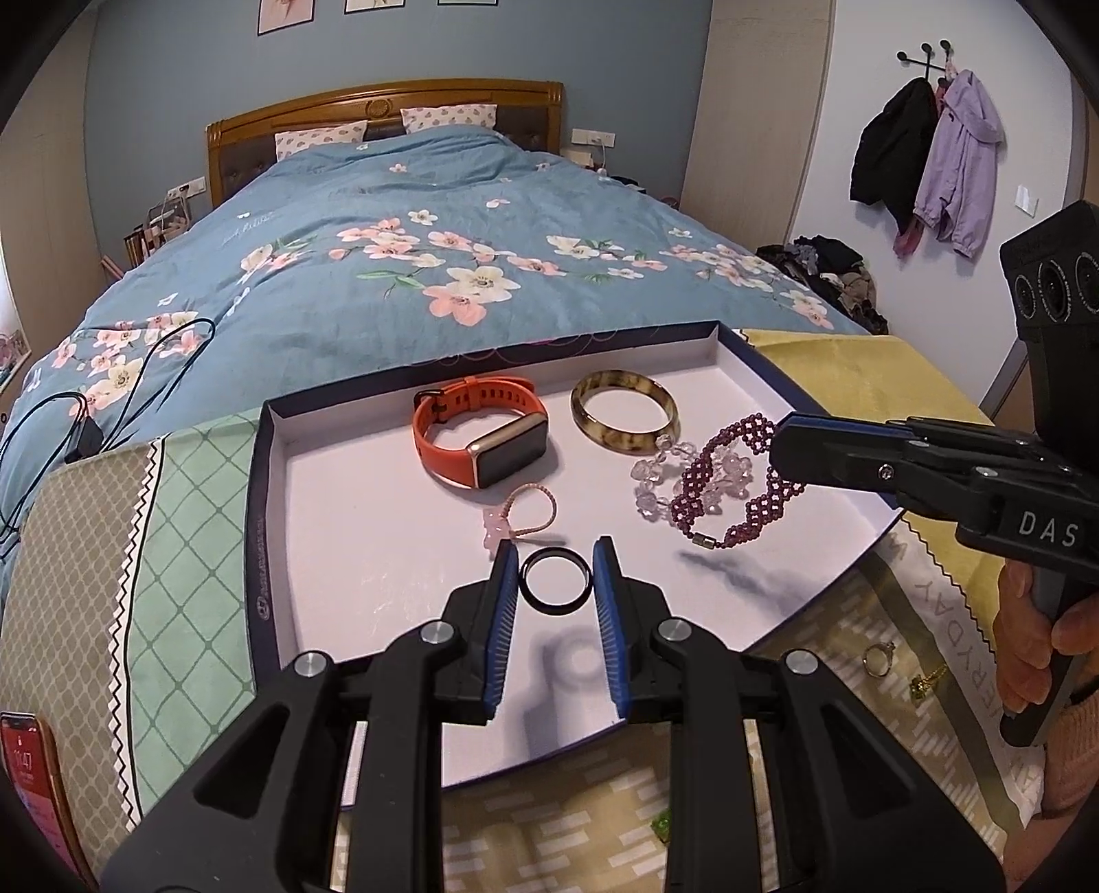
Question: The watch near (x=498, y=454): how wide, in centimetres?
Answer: Close to 6.2 cm.

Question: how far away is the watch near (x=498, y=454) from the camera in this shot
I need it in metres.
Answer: 0.185 m or so.

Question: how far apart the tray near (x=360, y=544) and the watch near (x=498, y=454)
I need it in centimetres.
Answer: Looks like 7.3 cm.

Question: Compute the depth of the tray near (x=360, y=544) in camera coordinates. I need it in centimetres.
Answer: Close to 16.5 cm.

